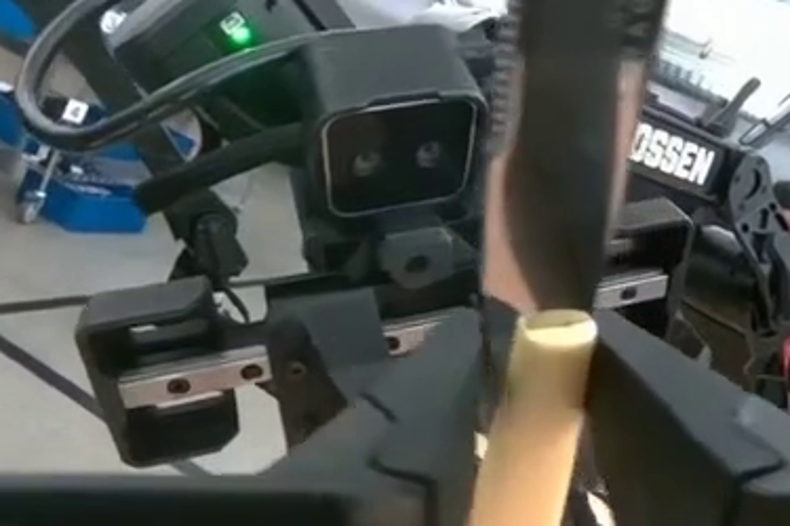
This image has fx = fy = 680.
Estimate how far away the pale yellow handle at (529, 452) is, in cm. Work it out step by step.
Actual size ≈ 1.3 cm
Endpoints: (488, 444), (573, 461)
Apparent size = sqrt((573 - 488)^2 + (461 - 444)^2) = 87 px
Depth = focal length * actual size / apparent size = 680 * 1.3 / 87 = 10.2 cm
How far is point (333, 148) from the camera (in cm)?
18.5
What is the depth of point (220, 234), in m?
0.707
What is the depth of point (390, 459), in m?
0.060
